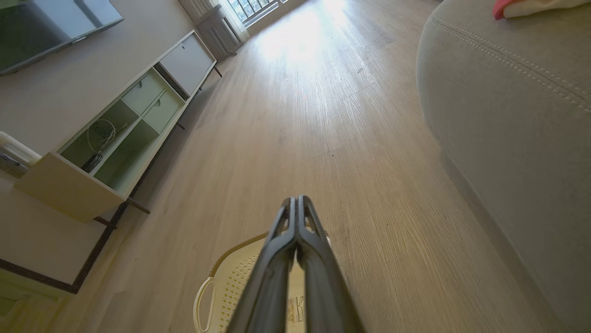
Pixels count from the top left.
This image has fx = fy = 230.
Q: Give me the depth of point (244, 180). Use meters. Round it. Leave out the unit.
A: 0.99
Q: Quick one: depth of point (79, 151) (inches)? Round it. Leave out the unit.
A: 50
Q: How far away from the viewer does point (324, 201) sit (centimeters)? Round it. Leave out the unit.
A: 69
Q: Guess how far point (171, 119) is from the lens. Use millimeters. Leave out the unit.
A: 1658
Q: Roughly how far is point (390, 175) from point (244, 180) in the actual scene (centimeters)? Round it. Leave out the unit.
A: 60
